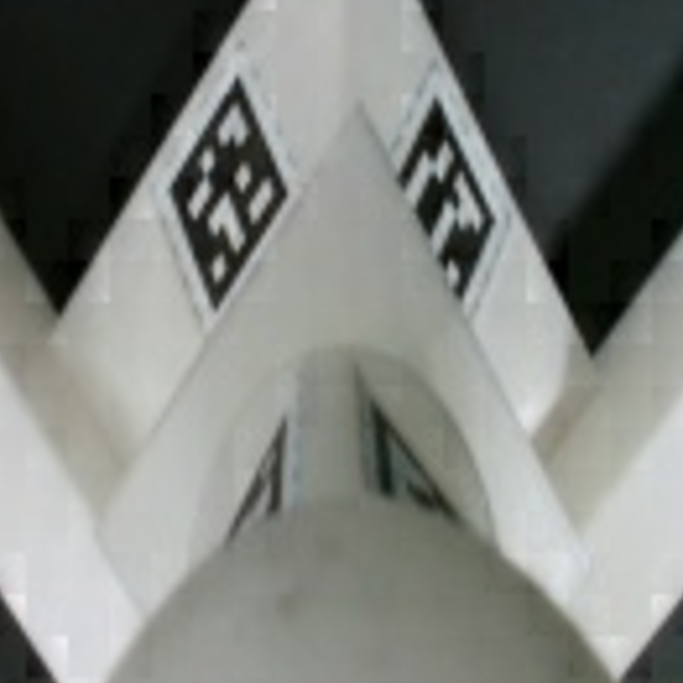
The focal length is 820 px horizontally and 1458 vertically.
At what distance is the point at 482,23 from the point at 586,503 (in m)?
0.06

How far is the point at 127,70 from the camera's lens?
0.18m

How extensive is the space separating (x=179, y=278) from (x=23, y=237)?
0.04 metres

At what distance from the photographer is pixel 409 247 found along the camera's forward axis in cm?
12.2

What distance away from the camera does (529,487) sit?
0.13 meters

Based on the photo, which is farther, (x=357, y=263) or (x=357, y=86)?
(x=357, y=86)

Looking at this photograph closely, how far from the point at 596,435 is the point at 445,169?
45 mm

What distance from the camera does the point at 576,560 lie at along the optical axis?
0.13 meters

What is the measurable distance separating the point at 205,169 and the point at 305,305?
0.05 meters

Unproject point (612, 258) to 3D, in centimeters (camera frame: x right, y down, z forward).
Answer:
(6.0, -1.1, 19.0)

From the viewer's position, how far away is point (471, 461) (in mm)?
127

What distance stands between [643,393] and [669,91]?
0.04 metres

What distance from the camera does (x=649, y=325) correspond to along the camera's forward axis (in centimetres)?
18.2

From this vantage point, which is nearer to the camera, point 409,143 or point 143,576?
point 143,576

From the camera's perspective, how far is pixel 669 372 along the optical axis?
0.553ft

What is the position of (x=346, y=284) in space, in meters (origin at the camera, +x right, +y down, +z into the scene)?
(0.001, -0.005, 0.123)

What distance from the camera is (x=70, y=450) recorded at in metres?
0.17

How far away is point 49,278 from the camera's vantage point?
0.598 ft

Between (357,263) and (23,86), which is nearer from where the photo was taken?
(357,263)

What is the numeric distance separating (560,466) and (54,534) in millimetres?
106

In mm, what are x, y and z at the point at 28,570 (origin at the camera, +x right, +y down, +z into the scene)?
(-63, 26, 162)
